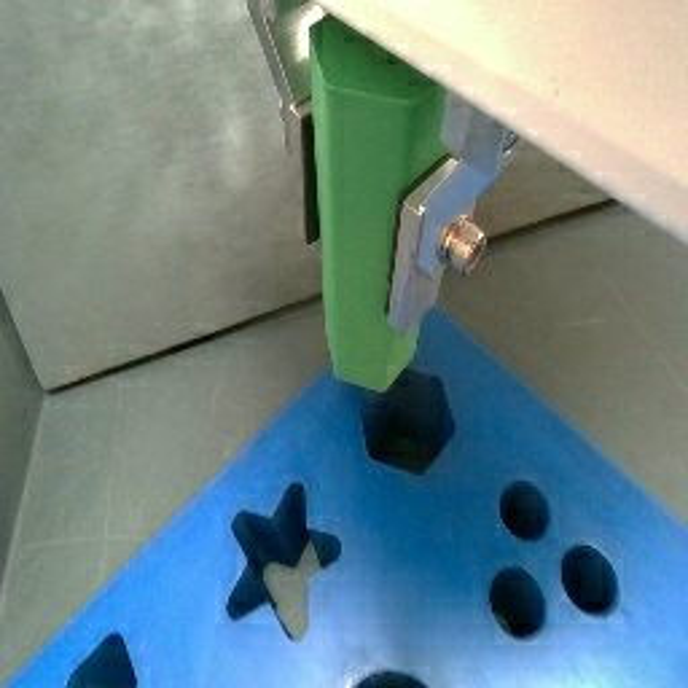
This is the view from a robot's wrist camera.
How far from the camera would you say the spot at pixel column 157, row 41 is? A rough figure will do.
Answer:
Approximately 26 centimetres.
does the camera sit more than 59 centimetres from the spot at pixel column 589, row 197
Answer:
no
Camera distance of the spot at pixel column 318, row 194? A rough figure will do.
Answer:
Roughly 13 centimetres.
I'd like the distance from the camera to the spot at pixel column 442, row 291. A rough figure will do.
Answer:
Looks like 29 centimetres.
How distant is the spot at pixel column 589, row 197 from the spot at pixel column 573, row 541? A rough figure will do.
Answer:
Somewhere around 22 centimetres.
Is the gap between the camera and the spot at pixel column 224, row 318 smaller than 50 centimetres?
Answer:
yes
